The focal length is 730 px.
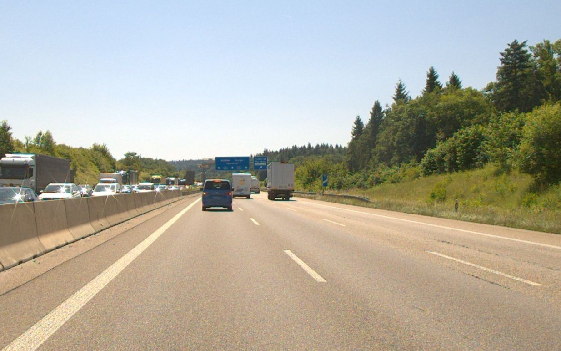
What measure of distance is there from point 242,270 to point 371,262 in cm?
310

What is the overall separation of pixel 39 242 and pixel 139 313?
8451 millimetres

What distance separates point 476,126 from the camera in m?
72.3

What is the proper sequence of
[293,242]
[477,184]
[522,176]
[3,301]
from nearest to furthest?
[3,301], [293,242], [522,176], [477,184]

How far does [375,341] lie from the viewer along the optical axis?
24.0ft

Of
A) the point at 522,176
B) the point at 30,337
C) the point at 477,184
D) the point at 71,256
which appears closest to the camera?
the point at 30,337

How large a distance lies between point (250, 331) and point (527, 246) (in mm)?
13812

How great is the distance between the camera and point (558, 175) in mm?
40467

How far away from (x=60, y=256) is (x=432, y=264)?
307 inches

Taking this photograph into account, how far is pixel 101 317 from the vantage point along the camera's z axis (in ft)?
27.3

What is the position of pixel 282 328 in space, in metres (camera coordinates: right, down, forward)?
(0.02, 1.55, 7.85)

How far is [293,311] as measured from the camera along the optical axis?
9069 mm

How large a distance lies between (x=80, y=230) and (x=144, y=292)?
1148 cm

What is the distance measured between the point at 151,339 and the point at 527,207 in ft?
110

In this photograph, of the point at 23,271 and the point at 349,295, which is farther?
the point at 23,271

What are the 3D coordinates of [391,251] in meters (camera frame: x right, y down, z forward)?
(2.64, 1.74, 17.77)

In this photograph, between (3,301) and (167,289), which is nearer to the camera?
(3,301)

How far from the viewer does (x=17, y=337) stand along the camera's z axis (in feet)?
23.6

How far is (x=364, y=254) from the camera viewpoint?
668 inches

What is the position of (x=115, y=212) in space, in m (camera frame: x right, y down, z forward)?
(-6.67, 1.42, 29.30)

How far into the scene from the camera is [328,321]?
833 cm

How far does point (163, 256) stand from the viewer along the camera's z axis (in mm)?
15619

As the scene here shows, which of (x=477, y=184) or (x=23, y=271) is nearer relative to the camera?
(x=23, y=271)
